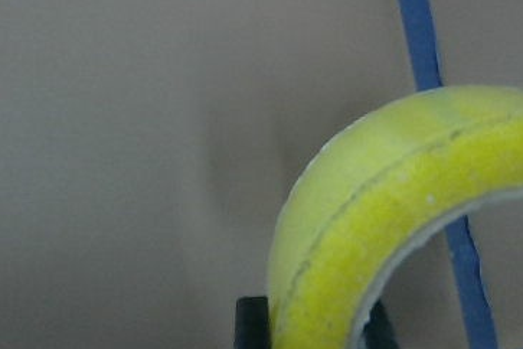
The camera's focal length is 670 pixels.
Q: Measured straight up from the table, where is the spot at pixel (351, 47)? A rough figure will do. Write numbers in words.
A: Zero millimetres
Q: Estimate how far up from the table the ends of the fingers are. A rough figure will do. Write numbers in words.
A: Sixty-eight millimetres
